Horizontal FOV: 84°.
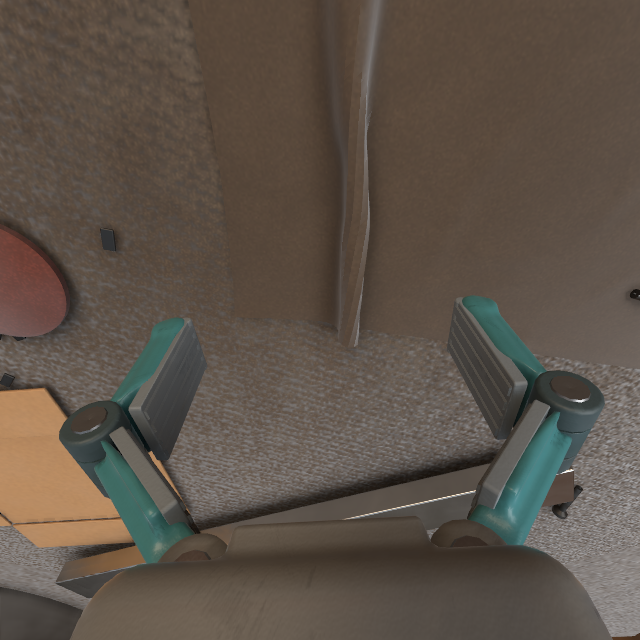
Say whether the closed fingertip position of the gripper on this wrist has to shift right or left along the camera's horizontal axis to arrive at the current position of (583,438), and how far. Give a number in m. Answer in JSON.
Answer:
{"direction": "right", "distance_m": 0.064}

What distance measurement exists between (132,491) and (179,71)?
0.19 m

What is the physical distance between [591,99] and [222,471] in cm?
42.1

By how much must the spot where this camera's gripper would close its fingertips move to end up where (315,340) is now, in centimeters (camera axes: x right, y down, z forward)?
(-0.5, 1.1, 14.2)

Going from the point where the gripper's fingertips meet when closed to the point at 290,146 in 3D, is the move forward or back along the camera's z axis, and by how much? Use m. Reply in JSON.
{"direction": "forward", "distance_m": 0.061}

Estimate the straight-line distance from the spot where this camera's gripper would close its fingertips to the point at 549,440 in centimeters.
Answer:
7.9

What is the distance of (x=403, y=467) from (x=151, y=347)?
337mm

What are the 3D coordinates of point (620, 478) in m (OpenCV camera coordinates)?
(0.341, 0.180, 0.400)

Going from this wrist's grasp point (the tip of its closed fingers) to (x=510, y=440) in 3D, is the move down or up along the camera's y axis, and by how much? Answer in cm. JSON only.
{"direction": "down", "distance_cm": 2.2}

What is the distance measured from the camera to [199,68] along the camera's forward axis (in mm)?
177

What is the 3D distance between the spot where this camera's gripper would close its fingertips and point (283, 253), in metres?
0.11

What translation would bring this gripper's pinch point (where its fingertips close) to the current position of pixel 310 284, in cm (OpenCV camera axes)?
(-0.8, -3.0, 11.2)

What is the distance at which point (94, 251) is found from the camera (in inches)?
9.14

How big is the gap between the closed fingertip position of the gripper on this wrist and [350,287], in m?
0.09

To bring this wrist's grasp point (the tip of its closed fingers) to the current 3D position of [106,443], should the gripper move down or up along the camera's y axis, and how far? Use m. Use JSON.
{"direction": "down", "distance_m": 0.026}

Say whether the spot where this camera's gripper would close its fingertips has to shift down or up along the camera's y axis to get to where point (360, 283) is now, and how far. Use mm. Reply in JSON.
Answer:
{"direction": "up", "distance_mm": 27}

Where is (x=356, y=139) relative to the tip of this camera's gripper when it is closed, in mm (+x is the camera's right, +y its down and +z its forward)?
(17, -95, 40)

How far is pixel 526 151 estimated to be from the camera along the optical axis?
201mm

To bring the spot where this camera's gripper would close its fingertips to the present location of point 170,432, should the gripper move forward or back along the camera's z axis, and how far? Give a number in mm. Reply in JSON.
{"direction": "back", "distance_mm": 26}

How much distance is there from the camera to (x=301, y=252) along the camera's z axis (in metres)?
0.23
